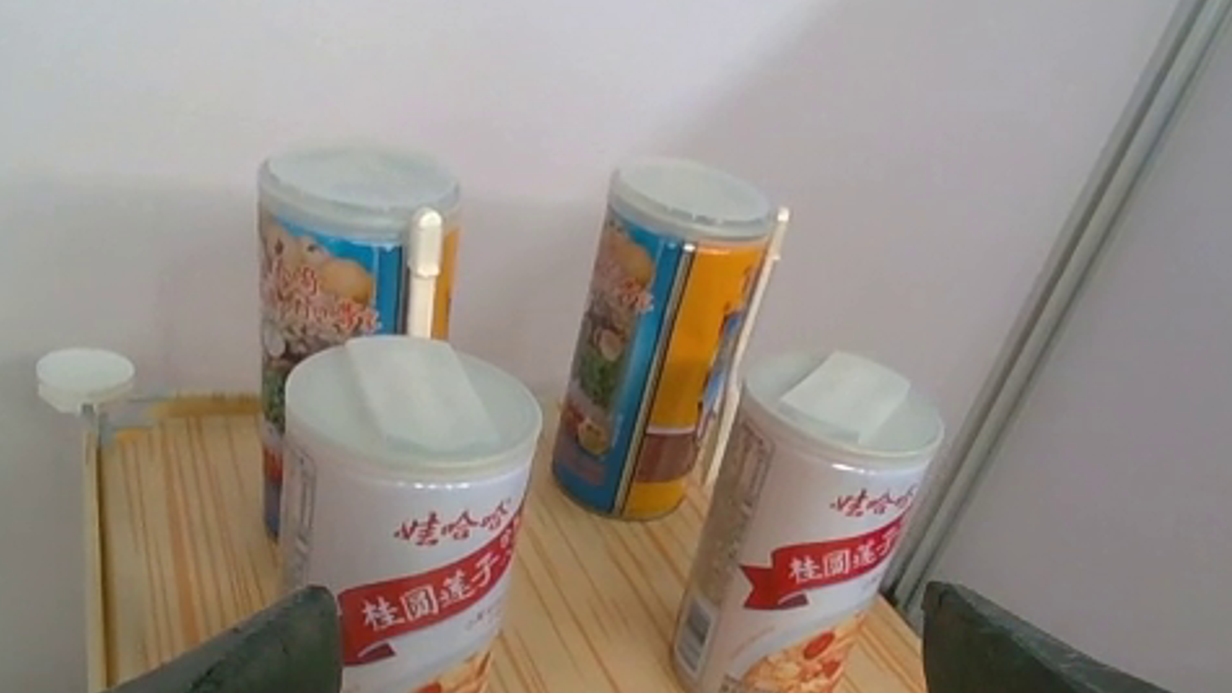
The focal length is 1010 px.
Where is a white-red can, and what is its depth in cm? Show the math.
Position in the image: (833, 445)
Endpoints: (711, 503), (881, 575)
Apparent span = √((881 - 711)² + (575 - 503)²) = 185 px
Physical span ≈ 6.1 cm
Depth = focal length · physical span / apparent span = 1010 · 6.1 / 185 = 33.3 cm
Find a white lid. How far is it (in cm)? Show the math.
Position in the image: (361, 193)
Endpoints: (257, 183), (456, 197)
Apparent span = √((456 - 257)² + (197 - 183)²) = 199 px
Physical span ≈ 6.2 cm
Depth = focal length · physical span / apparent span = 1010 · 6.2 / 199 = 31.5 cm
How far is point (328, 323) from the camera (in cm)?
32.8
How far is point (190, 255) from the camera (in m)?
0.518
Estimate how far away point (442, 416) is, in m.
0.255
